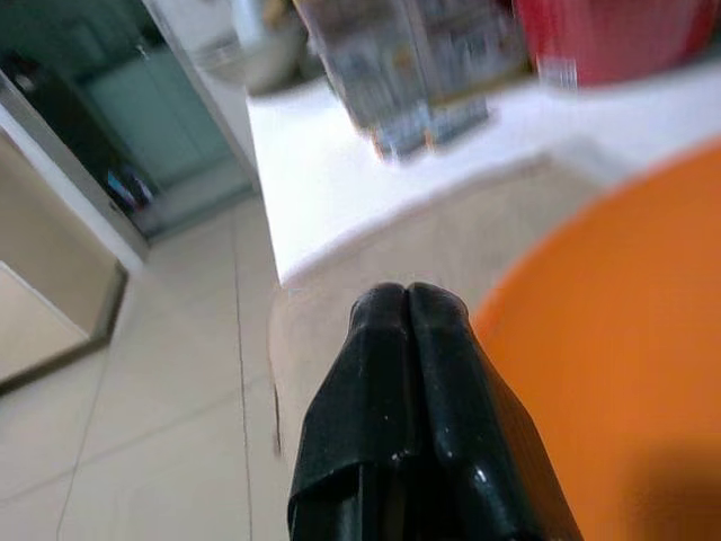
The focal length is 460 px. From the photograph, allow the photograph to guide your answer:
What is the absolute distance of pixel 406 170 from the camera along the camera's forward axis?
305 millimetres

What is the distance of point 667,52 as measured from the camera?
268 mm

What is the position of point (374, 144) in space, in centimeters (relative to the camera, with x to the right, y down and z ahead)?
(0.7, -9.2, 33.3)

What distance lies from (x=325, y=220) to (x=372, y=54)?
0.433 ft

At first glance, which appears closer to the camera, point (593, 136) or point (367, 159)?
point (593, 136)

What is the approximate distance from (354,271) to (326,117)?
9.48 inches

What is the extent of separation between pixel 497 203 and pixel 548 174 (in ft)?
0.11

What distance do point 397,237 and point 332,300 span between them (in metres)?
0.05

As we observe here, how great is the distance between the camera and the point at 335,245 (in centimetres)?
26.5

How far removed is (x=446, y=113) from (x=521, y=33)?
2.99 inches

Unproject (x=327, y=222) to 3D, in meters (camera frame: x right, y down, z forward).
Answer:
(-0.024, -0.031, 0.292)

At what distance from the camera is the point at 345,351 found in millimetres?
76

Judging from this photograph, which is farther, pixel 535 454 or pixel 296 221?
pixel 296 221

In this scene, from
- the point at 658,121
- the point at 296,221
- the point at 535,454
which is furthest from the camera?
the point at 296,221

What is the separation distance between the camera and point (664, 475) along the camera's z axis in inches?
4.74

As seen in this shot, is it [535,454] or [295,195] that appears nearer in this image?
[535,454]

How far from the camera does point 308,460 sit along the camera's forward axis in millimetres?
62

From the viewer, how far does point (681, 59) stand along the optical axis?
27.4 centimetres

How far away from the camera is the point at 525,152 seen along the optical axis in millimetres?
270

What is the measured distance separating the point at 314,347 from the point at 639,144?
19.9 centimetres

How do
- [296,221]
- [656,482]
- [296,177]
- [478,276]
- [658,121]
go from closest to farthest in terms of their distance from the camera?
[656,482], [478,276], [658,121], [296,221], [296,177]

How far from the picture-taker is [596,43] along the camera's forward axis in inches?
10.60

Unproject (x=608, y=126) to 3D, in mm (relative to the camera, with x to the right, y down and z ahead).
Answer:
(142, -84, 262)
